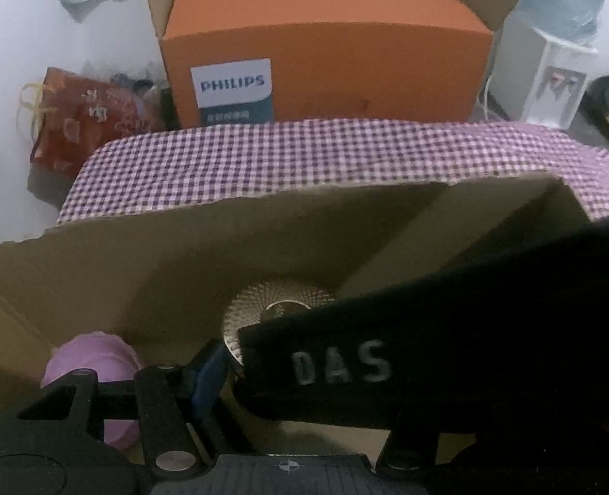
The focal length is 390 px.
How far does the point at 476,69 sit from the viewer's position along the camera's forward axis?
442mm

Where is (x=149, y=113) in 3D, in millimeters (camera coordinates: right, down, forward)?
(-393, -345, 902)

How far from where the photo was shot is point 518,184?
0.511ft

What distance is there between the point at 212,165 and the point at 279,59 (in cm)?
18.7

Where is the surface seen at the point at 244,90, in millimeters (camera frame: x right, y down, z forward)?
(-72, -195, 452)

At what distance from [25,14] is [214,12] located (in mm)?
707

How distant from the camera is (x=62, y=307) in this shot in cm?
18.7

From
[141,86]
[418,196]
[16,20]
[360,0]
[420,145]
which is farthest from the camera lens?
[141,86]

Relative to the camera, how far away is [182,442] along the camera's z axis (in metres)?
0.07

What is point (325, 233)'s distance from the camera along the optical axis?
170 millimetres

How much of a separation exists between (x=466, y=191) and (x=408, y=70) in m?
0.35

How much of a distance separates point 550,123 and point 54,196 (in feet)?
5.18

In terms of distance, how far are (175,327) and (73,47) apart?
3.723ft

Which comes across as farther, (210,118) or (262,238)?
(210,118)

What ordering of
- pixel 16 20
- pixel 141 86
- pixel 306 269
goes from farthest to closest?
pixel 141 86 → pixel 16 20 → pixel 306 269

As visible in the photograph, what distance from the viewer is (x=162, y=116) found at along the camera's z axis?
3.177ft

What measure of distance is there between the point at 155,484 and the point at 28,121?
1.00 meters

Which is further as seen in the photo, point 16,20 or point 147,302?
point 16,20

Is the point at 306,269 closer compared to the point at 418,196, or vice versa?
the point at 418,196

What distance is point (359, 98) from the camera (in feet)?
1.56

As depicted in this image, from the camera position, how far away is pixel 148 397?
84mm

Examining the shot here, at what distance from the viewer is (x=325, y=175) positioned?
0.31m

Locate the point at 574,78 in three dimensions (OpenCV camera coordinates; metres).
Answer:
(0.884, -0.560, 0.962)
